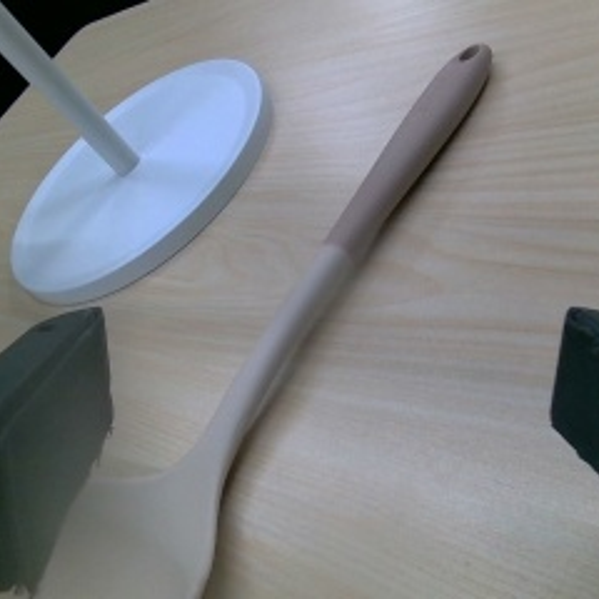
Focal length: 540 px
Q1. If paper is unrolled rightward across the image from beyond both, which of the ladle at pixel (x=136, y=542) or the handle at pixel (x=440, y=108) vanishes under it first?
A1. the ladle

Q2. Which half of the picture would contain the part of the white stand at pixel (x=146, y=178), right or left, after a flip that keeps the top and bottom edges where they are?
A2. right

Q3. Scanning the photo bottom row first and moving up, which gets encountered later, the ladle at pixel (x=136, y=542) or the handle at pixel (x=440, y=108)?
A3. the handle

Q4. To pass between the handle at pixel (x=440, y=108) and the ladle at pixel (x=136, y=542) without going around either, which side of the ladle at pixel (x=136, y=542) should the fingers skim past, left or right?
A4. right

